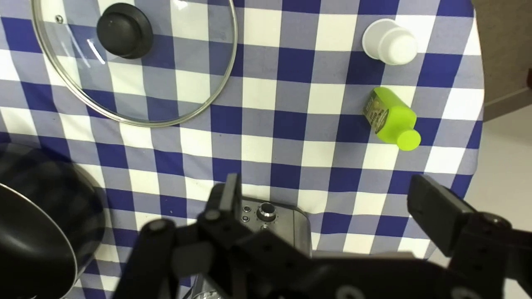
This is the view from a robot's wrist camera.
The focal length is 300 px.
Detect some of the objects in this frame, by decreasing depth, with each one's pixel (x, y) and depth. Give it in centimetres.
blue checkered tablecloth: [287, 118]; 42.0 cm
glass pot lid: [150, 63]; 39.7 cm
black cooking pot: [52, 221]; 39.0 cm
green bottle: [392, 121]; 31.6 cm
white plastic cup: [384, 40]; 31.1 cm

